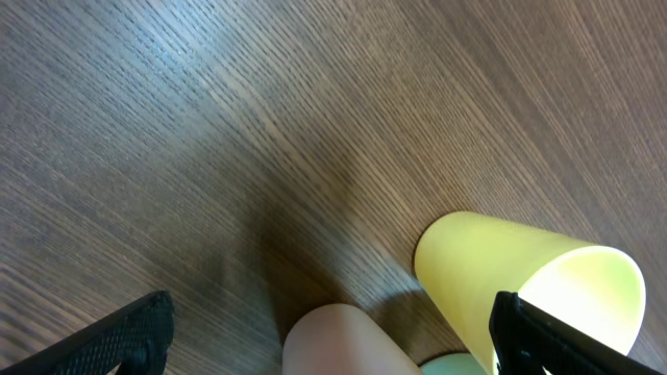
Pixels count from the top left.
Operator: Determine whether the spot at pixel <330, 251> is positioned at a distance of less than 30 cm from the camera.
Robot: yes
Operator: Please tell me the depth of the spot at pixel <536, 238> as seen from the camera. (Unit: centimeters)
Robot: 14.2 cm from the camera.
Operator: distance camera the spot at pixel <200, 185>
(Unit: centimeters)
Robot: It's 16.6 cm away.
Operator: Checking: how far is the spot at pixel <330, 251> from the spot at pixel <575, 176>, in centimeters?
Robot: That's roughly 17.6 cm.
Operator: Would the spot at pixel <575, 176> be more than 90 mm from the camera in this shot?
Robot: yes
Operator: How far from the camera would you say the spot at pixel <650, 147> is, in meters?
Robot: Depth: 0.241 m.
